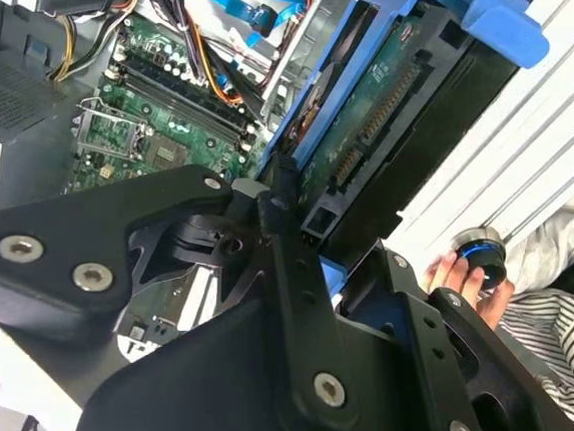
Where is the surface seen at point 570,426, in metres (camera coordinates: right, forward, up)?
(0.061, 0.084, -0.045)

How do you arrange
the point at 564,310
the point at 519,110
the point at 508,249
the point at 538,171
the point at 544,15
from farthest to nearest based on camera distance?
the point at 564,310 → the point at 508,249 → the point at 538,171 → the point at 519,110 → the point at 544,15

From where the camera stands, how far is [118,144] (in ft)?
1.454

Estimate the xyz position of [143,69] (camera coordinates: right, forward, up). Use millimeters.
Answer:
(-139, 385, 141)

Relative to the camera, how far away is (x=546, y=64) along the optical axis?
39.3cm

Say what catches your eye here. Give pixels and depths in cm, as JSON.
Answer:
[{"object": "round blue-ringed knob", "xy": [482, 252], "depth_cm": 47.7}]

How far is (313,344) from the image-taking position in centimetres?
6.9

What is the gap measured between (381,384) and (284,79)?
0.367m

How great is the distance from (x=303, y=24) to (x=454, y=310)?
218mm

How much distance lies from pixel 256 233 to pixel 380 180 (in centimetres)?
3.8

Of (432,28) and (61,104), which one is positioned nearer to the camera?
(432,28)

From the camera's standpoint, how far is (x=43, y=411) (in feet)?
0.204

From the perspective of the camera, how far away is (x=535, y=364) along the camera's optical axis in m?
0.831

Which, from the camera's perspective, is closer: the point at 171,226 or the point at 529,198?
the point at 171,226

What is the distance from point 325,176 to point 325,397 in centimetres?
7.3

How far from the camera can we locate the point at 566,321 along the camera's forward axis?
71.2cm

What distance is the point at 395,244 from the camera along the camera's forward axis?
0.519 meters

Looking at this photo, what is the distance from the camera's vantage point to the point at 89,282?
6.6 cm
